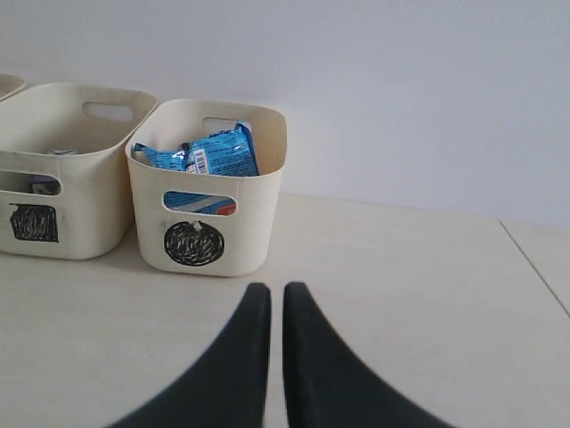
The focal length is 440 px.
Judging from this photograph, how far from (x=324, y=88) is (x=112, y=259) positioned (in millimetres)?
369

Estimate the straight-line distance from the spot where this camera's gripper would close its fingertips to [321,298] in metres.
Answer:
0.402

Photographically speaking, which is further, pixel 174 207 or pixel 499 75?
pixel 499 75

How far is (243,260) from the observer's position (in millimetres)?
512

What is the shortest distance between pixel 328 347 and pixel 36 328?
44.0 centimetres

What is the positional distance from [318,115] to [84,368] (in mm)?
445

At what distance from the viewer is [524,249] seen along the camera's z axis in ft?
2.134

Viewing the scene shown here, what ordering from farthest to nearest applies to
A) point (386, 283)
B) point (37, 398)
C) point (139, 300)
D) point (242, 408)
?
point (386, 283) → point (139, 300) → point (37, 398) → point (242, 408)

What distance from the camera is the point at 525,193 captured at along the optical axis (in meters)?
0.693

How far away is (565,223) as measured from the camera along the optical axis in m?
0.713

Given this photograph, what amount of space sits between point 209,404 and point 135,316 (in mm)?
428

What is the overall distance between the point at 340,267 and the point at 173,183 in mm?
243

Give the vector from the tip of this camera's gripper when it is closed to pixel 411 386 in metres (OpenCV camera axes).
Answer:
(0.120, 0.148, 0.295)

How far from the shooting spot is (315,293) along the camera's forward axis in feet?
1.690

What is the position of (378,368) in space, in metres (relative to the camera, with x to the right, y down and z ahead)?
(0.093, 0.168, 0.429)

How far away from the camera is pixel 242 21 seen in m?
0.604

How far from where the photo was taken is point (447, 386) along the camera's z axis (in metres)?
0.420

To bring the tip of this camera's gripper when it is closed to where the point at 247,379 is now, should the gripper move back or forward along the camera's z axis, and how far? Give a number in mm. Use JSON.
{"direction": "back", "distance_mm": 48}

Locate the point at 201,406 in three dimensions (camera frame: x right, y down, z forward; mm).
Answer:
(-12, 31, 64)

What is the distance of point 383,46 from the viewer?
1.984 feet

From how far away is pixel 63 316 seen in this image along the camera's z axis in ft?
1.472

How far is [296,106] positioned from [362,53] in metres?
0.120

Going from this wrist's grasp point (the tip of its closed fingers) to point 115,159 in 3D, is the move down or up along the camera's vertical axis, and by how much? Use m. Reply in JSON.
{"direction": "up", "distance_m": 0.071}

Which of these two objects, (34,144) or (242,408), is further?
(34,144)

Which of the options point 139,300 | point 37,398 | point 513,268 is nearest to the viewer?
point 37,398

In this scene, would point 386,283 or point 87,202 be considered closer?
point 87,202

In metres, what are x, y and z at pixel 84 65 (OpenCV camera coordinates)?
(-0.293, -0.190, 0.651)
